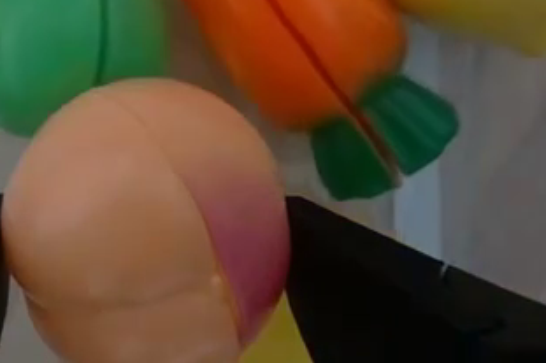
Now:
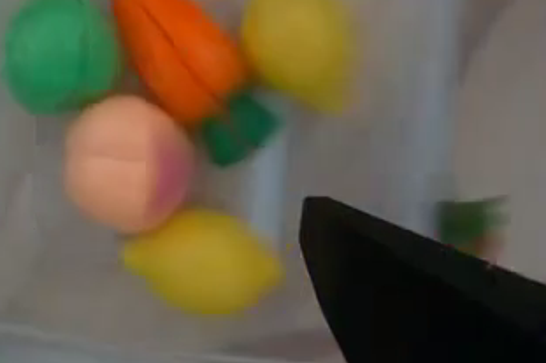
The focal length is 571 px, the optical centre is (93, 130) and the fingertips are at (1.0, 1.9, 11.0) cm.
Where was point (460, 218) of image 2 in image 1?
out of view
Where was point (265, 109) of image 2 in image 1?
[435, 96]
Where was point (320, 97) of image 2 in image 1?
[519, 29]
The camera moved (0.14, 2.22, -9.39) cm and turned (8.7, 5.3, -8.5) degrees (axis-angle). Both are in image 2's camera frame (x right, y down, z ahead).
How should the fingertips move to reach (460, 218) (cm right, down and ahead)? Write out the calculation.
Same point in image 1: out of view, so can't triangulate
Depth ≈ 24.1 cm
Right of the camera ≈ 15.7 cm
Down from the camera ≈ 3.8 cm
Offset = (right, down, depth) - fingertips = (15.7, 3.8, 24.1) - (1.0, 1.9, 11.0) = (14.7, 1.9, 13.1) cm
Would closing now pinch that exact spot? no
